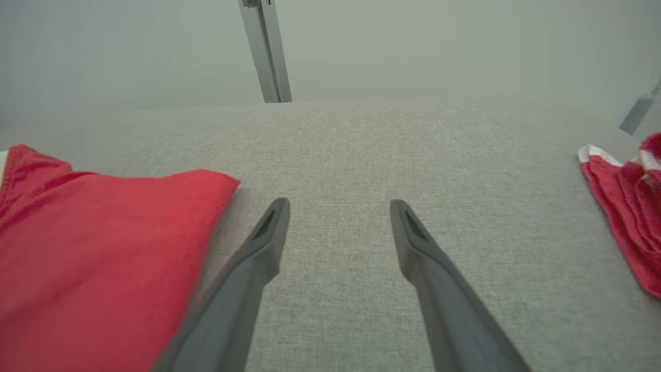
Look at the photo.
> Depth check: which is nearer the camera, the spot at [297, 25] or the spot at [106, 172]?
The spot at [106, 172] is closer to the camera.
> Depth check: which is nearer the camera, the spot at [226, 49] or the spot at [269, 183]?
The spot at [269, 183] is closer to the camera.
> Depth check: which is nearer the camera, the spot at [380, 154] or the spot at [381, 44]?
The spot at [380, 154] is closer to the camera.
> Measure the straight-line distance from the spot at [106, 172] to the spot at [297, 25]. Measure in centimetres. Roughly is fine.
I get 49 cm.
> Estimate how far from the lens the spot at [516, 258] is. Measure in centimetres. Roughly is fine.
That's 16 cm.
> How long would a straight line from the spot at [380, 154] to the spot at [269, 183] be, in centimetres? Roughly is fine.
Roughly 11 cm in a straight line.
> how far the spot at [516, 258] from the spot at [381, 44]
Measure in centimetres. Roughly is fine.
Roughly 56 cm.
